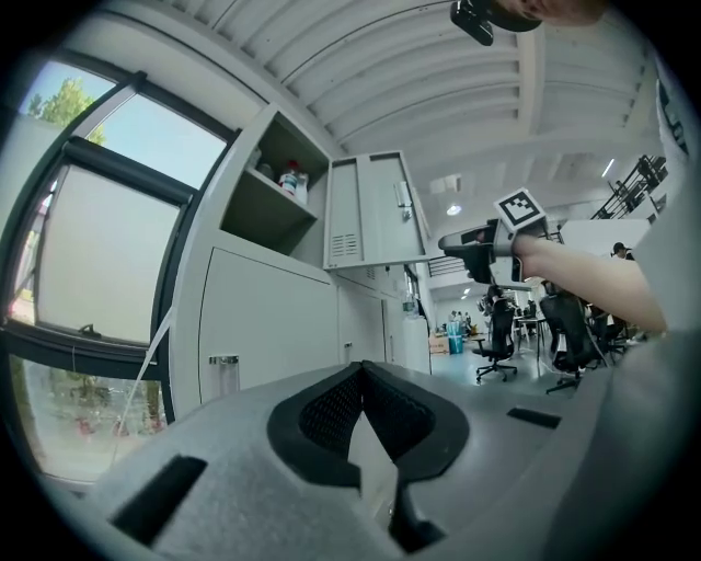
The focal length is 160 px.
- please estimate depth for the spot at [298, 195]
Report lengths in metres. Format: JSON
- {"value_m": 0.50}
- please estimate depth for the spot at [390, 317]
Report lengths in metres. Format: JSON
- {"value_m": 0.71}
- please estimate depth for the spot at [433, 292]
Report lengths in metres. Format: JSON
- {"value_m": 5.52}
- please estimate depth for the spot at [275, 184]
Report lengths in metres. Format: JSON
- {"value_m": 0.36}
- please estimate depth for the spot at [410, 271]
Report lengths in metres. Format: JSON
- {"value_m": 4.76}
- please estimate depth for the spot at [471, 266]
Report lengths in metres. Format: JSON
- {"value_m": 0.29}
